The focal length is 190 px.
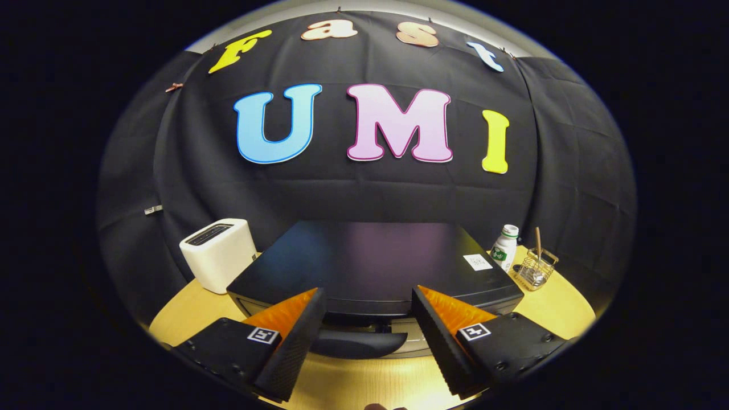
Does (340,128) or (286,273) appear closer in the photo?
(286,273)

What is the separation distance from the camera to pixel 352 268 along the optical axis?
0.203 meters

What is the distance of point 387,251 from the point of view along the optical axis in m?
0.241

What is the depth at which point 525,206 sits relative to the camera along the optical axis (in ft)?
2.319

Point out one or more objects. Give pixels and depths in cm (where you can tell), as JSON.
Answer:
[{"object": "small white bottle", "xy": [504, 246], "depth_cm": 31.7}, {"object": "small white sticker", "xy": [477, 262], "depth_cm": 20.2}, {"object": "little wire basket", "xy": [536, 267]}, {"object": "white slot toaster", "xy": [218, 253], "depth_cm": 32.0}, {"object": "pale wooden table", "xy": [557, 310]}, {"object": "toaster oven", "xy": [376, 262], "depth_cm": 21.4}]

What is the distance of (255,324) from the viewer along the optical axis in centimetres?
7.3

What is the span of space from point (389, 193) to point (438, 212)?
207mm

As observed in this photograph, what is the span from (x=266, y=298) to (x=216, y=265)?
1.018ft

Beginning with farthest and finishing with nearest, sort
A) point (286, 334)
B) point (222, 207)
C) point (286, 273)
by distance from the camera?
point (222, 207) → point (286, 273) → point (286, 334)

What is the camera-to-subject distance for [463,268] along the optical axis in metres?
0.194

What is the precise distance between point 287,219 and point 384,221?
0.348 metres

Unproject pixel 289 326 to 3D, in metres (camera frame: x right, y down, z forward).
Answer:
(-0.045, 0.074, 0.079)

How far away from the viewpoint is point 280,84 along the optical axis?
0.459 m

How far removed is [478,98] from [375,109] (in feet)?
1.500

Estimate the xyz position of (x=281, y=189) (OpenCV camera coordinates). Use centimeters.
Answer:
(-30.0, -9.1, 58.6)

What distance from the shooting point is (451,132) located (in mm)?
574

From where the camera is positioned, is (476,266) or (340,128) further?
(340,128)

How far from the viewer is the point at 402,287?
0.170 m
